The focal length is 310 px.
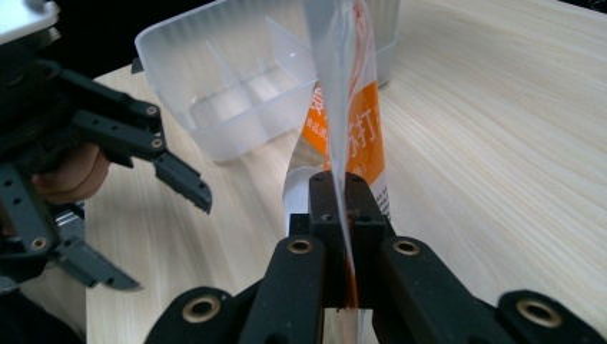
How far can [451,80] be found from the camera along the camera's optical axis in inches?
12.95

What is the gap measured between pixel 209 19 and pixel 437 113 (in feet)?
0.843

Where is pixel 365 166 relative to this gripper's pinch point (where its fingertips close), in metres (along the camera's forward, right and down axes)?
(0.003, 0.014, -0.008)

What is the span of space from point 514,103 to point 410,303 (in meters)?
0.312

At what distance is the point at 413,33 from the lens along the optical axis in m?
0.404

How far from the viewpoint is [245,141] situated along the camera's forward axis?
0.291 metres

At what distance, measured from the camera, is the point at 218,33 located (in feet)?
1.134

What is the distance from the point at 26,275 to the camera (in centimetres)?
35.0

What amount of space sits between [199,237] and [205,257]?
21mm

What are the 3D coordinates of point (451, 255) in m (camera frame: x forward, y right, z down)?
(0.210, 0.101, 0.057)

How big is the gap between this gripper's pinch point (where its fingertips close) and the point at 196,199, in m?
0.099

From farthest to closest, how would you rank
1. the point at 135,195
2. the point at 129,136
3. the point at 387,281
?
the point at 135,195 > the point at 129,136 > the point at 387,281

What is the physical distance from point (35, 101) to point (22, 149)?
27 millimetres

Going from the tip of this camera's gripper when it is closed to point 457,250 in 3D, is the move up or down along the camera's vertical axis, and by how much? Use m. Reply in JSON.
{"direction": "down", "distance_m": 0.047}

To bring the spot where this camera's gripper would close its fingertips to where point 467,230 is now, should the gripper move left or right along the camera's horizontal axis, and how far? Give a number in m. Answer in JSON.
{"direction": "right", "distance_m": 0.108}

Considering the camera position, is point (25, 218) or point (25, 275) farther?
point (25, 275)

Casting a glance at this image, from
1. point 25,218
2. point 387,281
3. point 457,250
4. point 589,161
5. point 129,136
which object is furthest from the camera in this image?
point 589,161

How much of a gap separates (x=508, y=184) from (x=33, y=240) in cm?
29.8

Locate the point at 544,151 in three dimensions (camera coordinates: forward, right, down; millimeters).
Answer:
(252, 198, -17)

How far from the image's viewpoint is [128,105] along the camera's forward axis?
0.182 meters

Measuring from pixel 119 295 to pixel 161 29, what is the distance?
25.3cm

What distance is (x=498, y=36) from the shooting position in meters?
0.369

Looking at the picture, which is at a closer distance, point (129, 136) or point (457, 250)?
point (129, 136)

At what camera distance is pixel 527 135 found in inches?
10.45

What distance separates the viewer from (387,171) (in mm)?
266

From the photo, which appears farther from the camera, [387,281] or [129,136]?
[129,136]

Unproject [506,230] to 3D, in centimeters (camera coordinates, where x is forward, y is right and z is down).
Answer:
(21.5, 14.1, 4.0)
